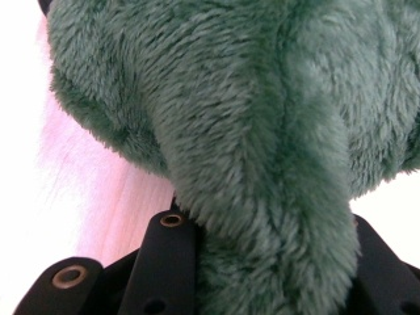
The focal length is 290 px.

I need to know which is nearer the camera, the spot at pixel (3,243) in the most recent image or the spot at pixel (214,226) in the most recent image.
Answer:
spot at pixel (214,226) in the most recent image
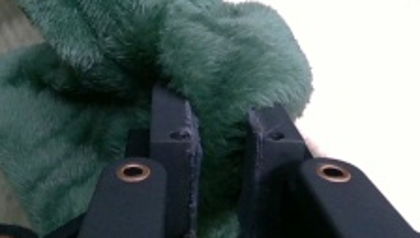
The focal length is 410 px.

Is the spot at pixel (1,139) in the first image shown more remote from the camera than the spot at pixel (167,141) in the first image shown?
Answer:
yes
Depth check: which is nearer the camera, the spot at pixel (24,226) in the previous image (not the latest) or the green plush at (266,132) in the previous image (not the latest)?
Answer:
green plush at (266,132) in the previous image (not the latest)
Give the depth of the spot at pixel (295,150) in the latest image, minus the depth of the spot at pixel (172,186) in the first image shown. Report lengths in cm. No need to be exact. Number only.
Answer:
-5
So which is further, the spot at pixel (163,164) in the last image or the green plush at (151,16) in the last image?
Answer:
green plush at (151,16) in the last image
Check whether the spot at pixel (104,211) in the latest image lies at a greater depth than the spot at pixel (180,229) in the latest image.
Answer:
no
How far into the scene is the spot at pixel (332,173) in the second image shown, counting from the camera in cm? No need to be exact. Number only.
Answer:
8
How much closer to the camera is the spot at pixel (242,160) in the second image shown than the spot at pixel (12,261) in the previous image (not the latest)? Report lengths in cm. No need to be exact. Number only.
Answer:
4
